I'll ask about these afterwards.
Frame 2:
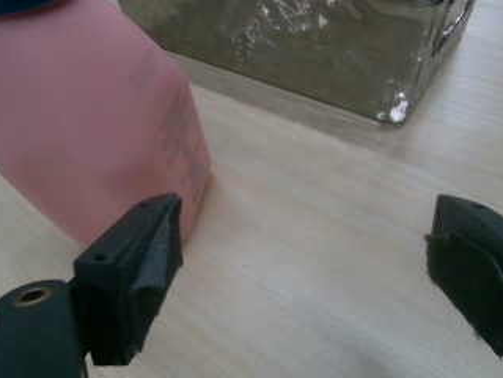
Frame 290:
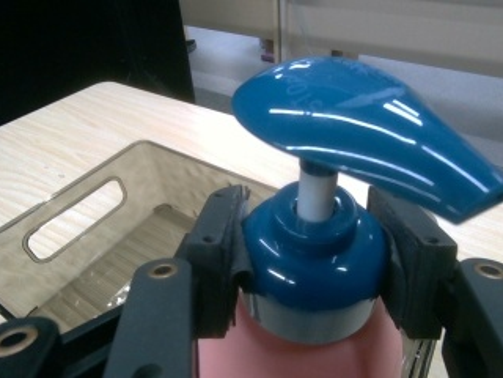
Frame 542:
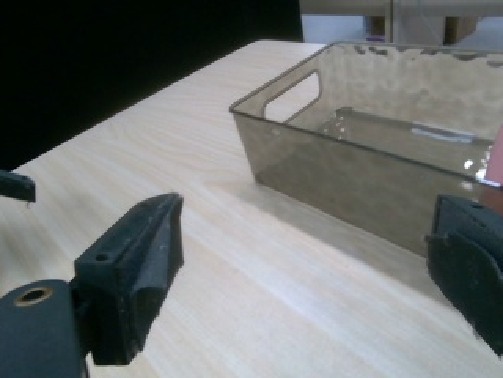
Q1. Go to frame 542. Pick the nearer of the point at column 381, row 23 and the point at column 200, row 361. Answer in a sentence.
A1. Weighing the point at column 381, row 23 against the point at column 200, row 361 for camera distance, the nearer is the point at column 200, row 361.

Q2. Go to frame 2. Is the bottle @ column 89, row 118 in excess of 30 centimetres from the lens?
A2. No.

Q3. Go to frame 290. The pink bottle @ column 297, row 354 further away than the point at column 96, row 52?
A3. No.

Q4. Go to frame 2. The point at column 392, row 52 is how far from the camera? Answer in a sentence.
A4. Measured from the camera, the point at column 392, row 52 is 18.1 centimetres away.

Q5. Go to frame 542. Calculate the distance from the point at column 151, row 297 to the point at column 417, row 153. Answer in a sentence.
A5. The distance separating the point at column 151, row 297 and the point at column 417, row 153 is roughly 28.4 centimetres.

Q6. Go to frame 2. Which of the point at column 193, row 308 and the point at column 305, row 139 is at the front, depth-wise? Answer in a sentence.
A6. From the camera's viewpoint, the closer of the point at column 193, row 308 and the point at column 305, row 139 is the point at column 193, row 308.

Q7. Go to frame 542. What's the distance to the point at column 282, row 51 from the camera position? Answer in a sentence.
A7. The point at column 282, row 51 appears at a camera distance of 58.8 centimetres.

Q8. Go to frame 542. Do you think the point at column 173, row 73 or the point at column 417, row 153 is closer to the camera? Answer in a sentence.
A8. Between the point at column 173, row 73 and the point at column 417, row 153, the one more in the foreground is the point at column 417, row 153.

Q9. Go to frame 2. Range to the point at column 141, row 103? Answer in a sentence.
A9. The range from the camera to the point at column 141, row 103 is 12.4 centimetres.

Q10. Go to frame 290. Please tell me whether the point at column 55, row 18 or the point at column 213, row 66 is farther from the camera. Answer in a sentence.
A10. Of the pair the point at column 55, row 18 and the point at column 213, row 66, the one farther out is the point at column 213, row 66.

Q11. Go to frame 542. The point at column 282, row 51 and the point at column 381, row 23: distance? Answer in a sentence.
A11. The direct distance between the point at column 282, row 51 and the point at column 381, row 23 works out to 189.2 centimetres.

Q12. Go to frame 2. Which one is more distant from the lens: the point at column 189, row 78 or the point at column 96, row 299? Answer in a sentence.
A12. Comparing the point at column 189, row 78 with the point at column 96, row 299, the object at greater depth is the point at column 189, row 78.

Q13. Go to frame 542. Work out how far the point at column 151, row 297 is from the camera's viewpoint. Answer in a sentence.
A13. The point at column 151, row 297 has a depth from the camera of 7.9 centimetres.

